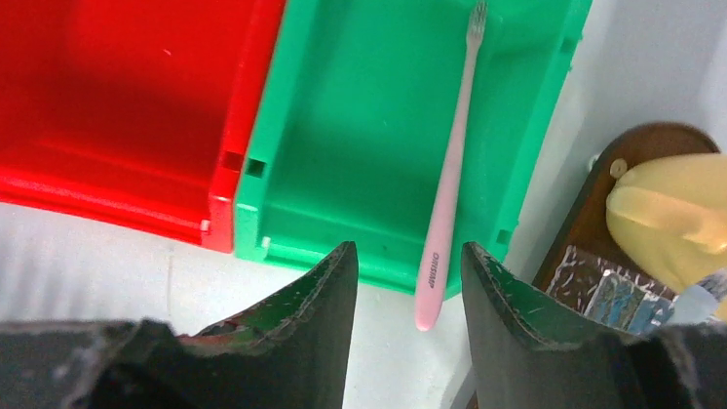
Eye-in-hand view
Between the cream mug at [711, 212] and the pink toothbrush at [433, 269], which sits closer to the tool tip?
pink toothbrush

